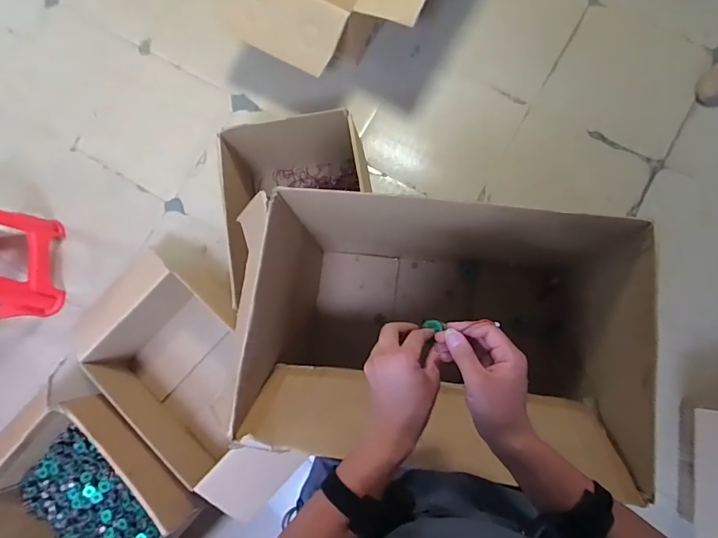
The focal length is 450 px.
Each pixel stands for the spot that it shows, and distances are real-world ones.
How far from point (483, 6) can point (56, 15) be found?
1.814m

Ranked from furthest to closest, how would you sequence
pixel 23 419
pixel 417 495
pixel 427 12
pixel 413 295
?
pixel 427 12 > pixel 23 419 > pixel 413 295 > pixel 417 495

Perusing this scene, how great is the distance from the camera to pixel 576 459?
701mm

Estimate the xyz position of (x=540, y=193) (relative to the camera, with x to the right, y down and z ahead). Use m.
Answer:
(0.682, -0.286, 1.688)

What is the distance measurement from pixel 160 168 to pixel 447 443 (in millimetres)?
1554

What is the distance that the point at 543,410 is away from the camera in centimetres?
75.9

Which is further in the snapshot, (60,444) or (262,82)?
(262,82)

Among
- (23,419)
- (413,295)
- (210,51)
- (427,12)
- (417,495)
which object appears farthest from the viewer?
(210,51)

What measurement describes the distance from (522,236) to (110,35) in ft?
6.408

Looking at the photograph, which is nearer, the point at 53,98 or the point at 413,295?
the point at 413,295

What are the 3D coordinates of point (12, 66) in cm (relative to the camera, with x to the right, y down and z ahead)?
(-144.7, -84.5, 186.9)

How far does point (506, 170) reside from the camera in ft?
5.628

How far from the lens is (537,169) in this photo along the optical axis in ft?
5.552

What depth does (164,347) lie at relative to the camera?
5.165 feet

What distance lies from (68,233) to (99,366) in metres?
0.680

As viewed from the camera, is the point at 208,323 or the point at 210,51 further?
the point at 210,51

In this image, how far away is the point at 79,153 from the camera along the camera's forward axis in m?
1.836

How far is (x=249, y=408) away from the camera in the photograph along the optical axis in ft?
2.514

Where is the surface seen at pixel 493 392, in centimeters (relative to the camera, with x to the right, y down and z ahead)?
(13.7, 12.7, 45.8)

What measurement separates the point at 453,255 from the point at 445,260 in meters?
0.045

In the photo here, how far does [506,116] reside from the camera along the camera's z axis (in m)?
1.691

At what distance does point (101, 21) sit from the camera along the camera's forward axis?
1.934 m

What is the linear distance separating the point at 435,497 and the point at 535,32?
1739 mm
